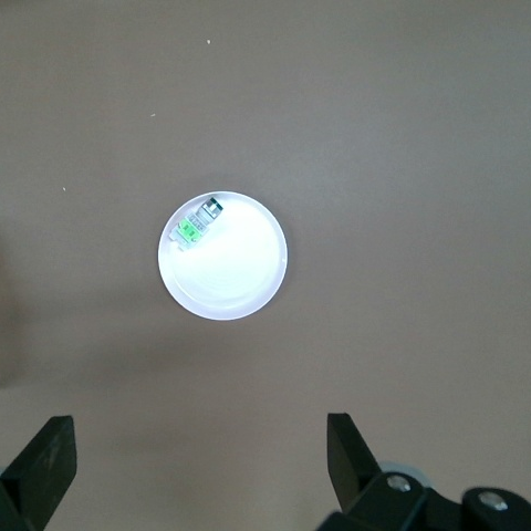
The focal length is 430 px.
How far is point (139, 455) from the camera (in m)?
0.660
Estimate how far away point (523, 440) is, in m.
0.657
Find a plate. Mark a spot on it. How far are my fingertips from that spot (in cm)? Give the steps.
Where the fingertips would meet: at (201, 423), depth ≈ 16.4 cm
Plate: at (222, 279), depth ≈ 63.0 cm
Forward = object depth − fingertip depth = 63.0 − 16.4 = 46.6 cm
Right of the fingertips ≈ 0.1 cm
Down from the fingertips ≈ -4.2 cm
Distance = √(forward² + right² + down²) = √(46.6² + 0.1² + (-4.2)²) = 46.8 cm
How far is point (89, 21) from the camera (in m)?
0.597
